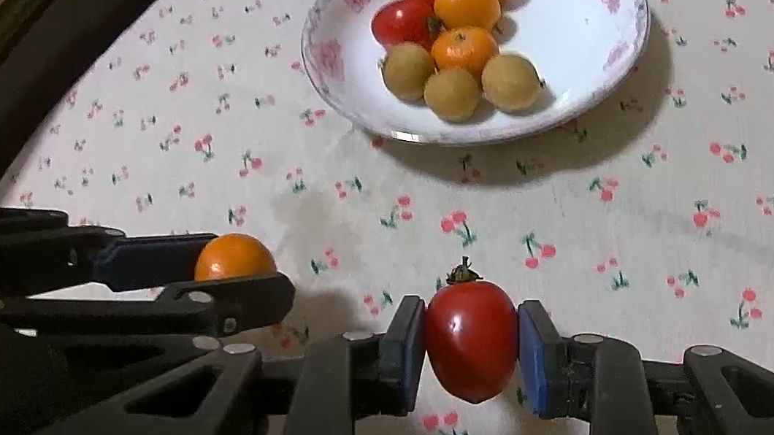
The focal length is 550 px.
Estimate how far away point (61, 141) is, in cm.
31.8
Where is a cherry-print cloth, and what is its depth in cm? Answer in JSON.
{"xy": [773, 196], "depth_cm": 23.0}
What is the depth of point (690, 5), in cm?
30.9
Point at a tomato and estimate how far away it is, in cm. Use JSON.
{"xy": [472, 325], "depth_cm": 13.6}
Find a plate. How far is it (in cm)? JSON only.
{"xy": [574, 12], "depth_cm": 30.3}
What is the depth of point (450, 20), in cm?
28.6
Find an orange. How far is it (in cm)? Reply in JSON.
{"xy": [229, 256], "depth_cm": 18.4}
